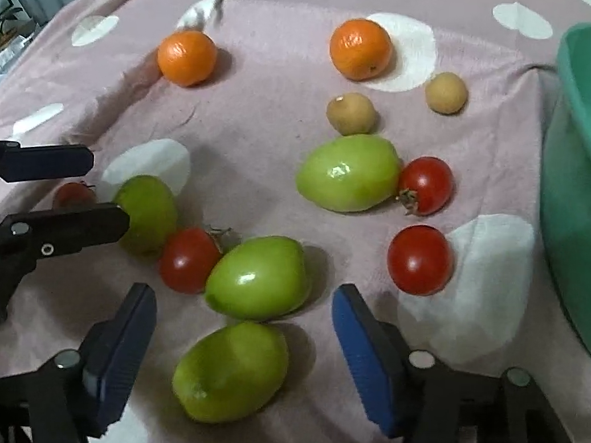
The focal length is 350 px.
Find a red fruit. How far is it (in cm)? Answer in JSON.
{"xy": [190, 255], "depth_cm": 15.4}
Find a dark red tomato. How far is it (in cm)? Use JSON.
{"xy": [422, 260], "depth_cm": 12.7}
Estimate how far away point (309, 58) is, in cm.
25.1
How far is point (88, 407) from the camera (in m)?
0.06
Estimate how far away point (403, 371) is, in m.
0.07
